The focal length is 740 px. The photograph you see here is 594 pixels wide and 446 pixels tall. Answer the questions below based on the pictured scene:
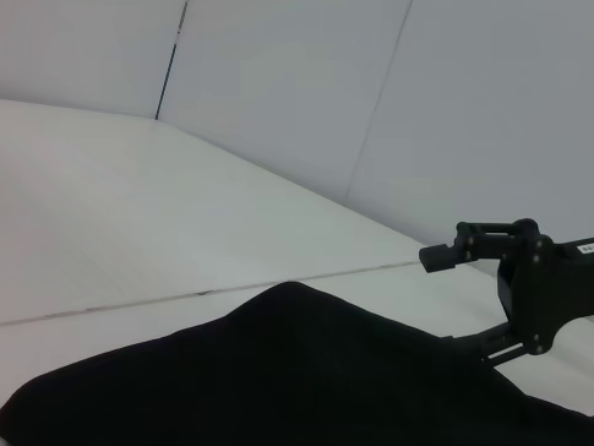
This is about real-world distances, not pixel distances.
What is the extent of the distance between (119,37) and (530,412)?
0.797 m

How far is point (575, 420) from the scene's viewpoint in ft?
1.575

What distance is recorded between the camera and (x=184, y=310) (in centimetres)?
53.6

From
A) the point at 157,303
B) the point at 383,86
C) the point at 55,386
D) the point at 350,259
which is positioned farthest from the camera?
the point at 383,86

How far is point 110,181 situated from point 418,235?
39.8cm

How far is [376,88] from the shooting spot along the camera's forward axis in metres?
0.972

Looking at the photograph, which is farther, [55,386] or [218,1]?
[218,1]

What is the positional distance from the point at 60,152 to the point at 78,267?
12.25 inches

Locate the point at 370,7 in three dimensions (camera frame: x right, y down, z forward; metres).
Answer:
(0.095, -0.279, 0.964)

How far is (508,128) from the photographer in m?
0.883

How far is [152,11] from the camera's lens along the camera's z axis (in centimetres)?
107.3

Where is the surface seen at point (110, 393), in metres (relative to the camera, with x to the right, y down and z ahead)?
(-0.098, 0.090, 0.395)

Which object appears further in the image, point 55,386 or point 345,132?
point 345,132

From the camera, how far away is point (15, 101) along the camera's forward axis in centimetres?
98.9

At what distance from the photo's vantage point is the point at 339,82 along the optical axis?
999mm

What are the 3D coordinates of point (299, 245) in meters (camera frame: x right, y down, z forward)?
(0.003, 0.024, 0.773)

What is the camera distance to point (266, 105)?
1063 mm

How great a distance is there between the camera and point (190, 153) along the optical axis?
1014mm

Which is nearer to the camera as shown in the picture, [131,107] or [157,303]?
[157,303]

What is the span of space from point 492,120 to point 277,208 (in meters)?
0.278

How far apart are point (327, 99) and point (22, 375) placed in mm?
688

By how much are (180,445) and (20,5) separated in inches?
29.50

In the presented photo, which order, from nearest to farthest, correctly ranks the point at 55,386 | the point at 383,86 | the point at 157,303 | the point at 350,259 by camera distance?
1. the point at 55,386
2. the point at 157,303
3. the point at 350,259
4. the point at 383,86
